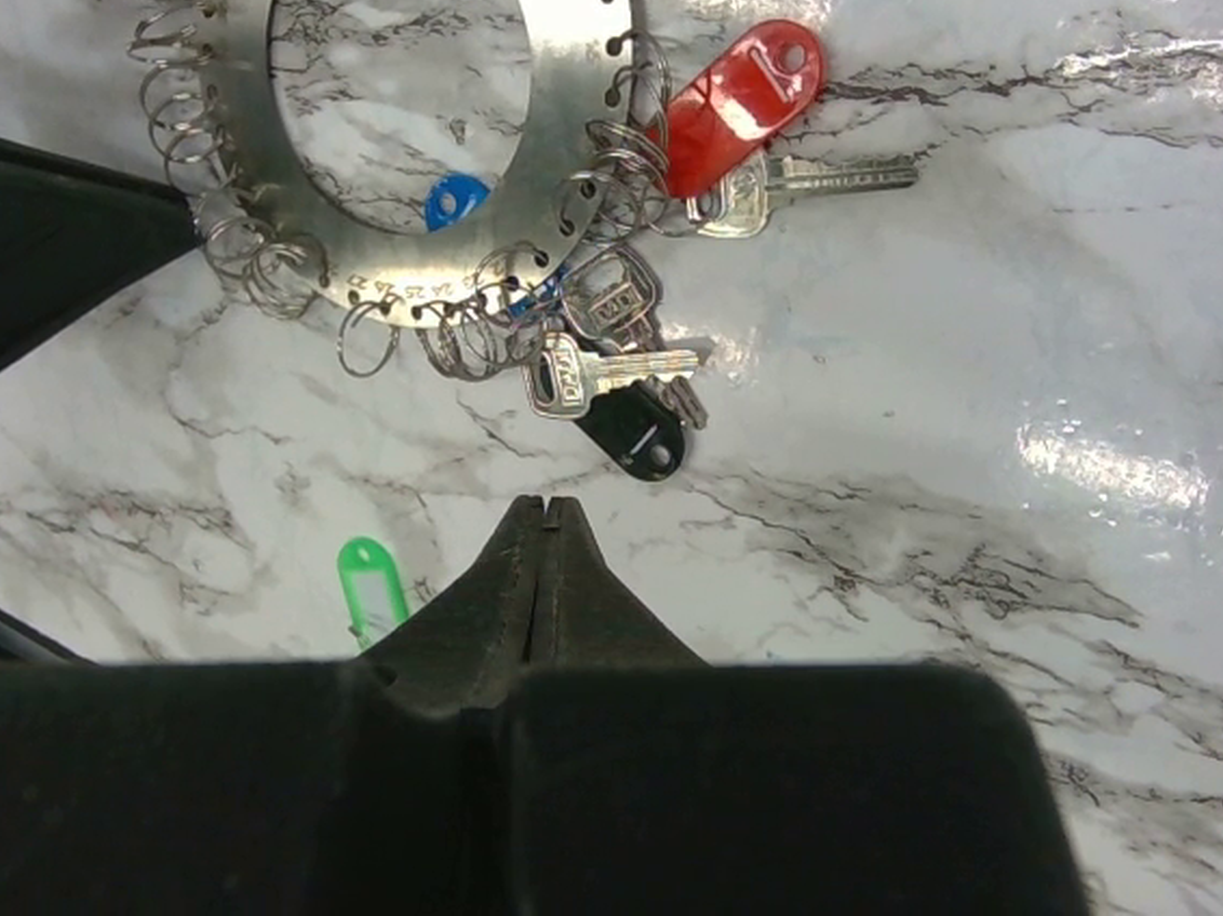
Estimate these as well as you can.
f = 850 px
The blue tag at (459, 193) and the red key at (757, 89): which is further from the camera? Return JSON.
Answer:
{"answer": "blue tag"}
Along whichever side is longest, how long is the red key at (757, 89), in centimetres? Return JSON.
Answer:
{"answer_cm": 4}
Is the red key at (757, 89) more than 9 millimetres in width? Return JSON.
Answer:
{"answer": true}
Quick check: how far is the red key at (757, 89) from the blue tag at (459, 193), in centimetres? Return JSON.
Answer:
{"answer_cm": 9}
